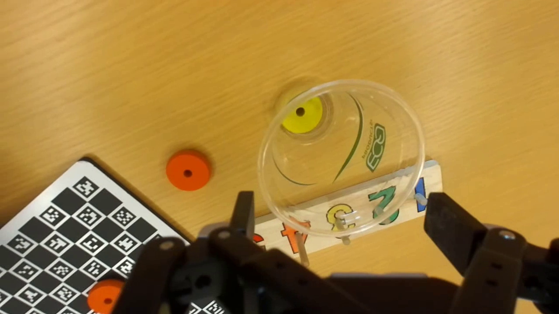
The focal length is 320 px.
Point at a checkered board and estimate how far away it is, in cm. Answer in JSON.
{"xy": [74, 239], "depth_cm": 28.7}
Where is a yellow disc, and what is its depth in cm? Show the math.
Pixel: (301, 121)
Edge pixels: (287, 130), (322, 107)
Size in the image = sqrt((322 - 287)^2 + (130 - 107)^2) = 42 px
Real size: about 3.4 cm
Depth = focal length * real size / size in the image = 320 * 3.4 / 42 = 25.9 cm
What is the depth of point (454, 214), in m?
0.134
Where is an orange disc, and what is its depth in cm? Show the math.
Pixel: (189, 171)
Edge pixels: (166, 170), (210, 170)
Size in the image = 210 - 166 = 44 px
Real size: about 3.7 cm
Depth = focal length * real size / size in the image = 320 * 3.7 / 44 = 26.9 cm
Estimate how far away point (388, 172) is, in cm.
30.7
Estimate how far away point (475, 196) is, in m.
0.335
